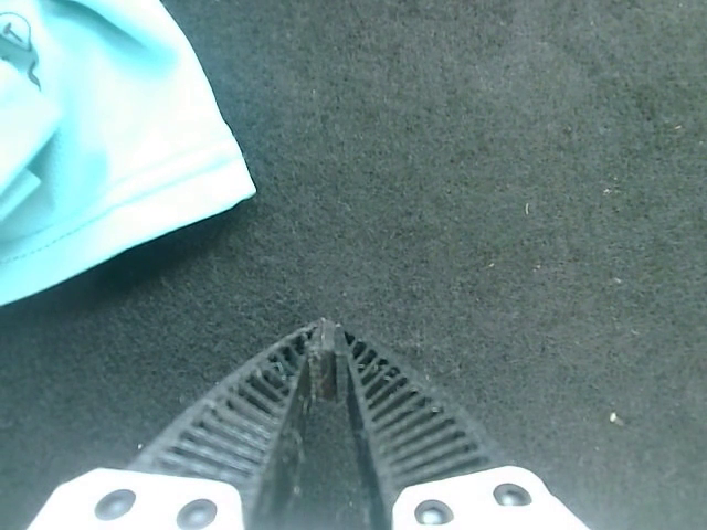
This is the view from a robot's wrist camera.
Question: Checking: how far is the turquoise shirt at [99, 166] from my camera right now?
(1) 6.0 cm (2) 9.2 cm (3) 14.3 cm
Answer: (3)

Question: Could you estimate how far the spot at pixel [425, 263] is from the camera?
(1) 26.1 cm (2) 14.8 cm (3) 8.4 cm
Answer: (2)

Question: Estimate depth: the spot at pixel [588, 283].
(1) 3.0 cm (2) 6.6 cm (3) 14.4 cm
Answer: (3)

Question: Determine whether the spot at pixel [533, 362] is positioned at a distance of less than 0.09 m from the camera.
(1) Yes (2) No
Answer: (2)

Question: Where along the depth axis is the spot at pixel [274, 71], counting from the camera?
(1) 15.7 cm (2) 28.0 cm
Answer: (1)

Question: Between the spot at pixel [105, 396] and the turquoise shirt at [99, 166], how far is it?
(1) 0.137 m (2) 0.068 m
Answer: (2)

